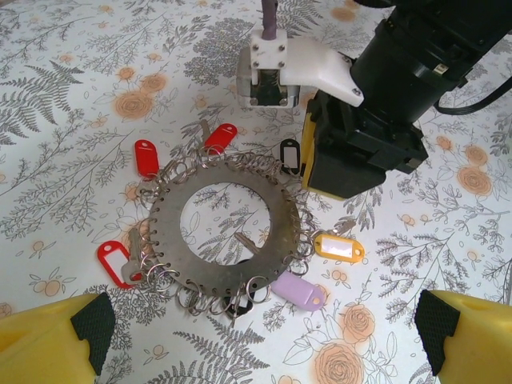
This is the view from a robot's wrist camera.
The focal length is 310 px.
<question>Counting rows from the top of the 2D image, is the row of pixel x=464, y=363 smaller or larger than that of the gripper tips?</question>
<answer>Larger</answer>
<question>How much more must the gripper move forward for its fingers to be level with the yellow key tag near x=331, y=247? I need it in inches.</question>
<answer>6.6 inches</answer>
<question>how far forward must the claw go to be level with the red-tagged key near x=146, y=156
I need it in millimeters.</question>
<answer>229 millimeters</answer>
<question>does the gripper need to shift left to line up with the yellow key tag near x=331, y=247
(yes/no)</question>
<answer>No</answer>
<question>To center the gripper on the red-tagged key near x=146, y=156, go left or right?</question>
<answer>Left</answer>
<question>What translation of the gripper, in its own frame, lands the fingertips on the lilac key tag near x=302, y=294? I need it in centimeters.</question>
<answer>3.4 centimeters right, 11.7 centimeters down, 12.7 centimeters forward</answer>
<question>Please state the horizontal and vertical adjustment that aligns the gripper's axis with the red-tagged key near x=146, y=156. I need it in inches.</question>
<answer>4.6 inches left, 1.3 inches down</answer>
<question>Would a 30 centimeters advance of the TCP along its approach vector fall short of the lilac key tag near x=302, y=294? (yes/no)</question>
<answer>No</answer>
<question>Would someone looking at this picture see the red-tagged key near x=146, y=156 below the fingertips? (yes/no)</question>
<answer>No</answer>
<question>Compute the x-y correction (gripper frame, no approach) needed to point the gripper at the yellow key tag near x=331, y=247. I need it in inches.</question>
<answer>2.6 inches right, 3.9 inches down</answer>
